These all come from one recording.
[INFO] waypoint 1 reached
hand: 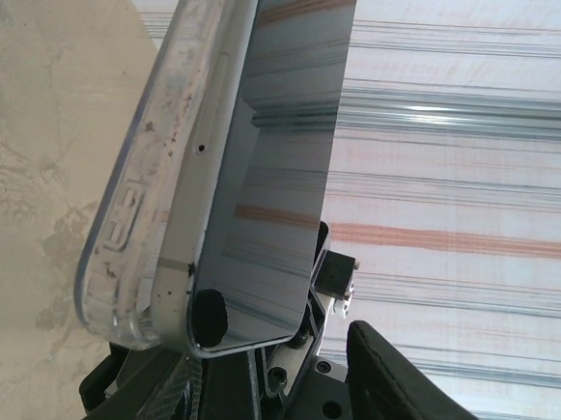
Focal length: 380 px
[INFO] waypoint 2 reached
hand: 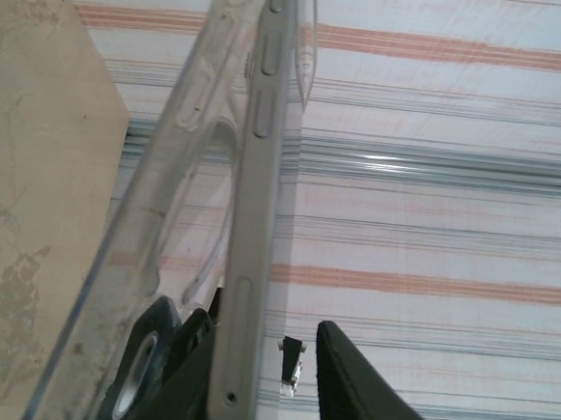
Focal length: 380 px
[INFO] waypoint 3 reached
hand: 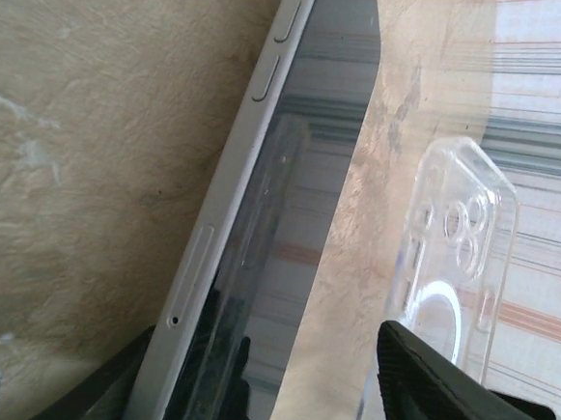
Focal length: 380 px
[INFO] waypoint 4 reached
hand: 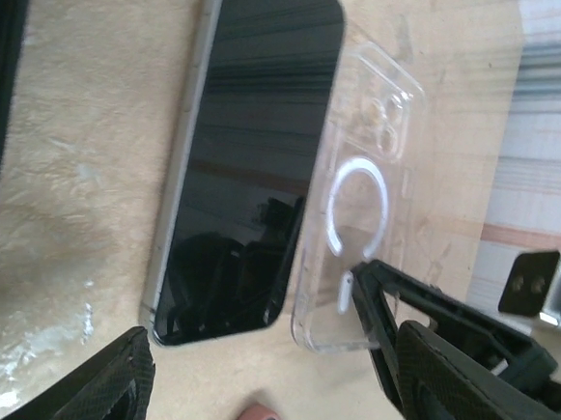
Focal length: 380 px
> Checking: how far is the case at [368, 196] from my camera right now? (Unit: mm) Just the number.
240
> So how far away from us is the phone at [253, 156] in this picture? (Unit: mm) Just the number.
143
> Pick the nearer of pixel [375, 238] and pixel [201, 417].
pixel [201, 417]
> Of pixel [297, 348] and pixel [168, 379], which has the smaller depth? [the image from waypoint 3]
pixel [168, 379]
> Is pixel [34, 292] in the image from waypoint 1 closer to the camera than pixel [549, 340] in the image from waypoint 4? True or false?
false
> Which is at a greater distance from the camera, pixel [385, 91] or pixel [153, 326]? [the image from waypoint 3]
pixel [385, 91]
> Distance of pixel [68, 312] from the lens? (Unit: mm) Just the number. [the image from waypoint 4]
104
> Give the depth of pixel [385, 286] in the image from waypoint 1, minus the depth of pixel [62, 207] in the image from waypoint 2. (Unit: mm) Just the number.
183
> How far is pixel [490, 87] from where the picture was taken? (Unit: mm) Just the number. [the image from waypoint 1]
688
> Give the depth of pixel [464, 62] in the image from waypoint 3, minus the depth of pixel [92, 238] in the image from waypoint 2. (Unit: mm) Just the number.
-285
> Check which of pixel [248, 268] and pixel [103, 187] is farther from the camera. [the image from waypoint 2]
pixel [103, 187]
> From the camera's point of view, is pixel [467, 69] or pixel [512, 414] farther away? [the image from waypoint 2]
pixel [512, 414]
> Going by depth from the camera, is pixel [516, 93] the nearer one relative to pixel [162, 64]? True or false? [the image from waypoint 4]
false
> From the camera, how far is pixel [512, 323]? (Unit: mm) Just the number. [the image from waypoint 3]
542
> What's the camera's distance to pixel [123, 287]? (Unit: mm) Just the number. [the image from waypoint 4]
117
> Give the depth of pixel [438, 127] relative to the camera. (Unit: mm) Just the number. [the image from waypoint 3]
309
